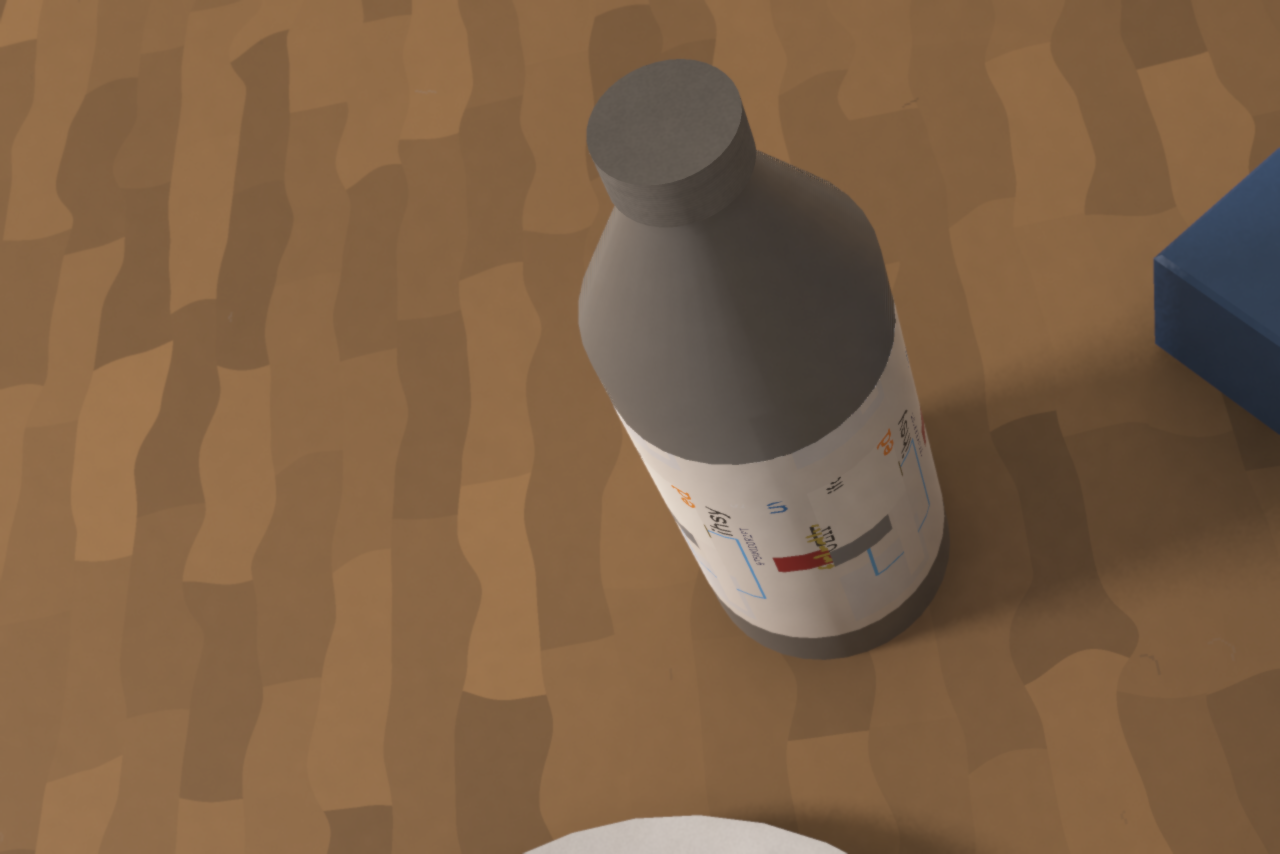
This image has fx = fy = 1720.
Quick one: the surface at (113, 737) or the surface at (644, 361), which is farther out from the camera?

The surface at (113, 737), it's more distant.

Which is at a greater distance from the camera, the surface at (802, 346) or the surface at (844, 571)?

It's the surface at (844, 571).

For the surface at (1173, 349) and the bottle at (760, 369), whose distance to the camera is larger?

The surface at (1173, 349) is further away.

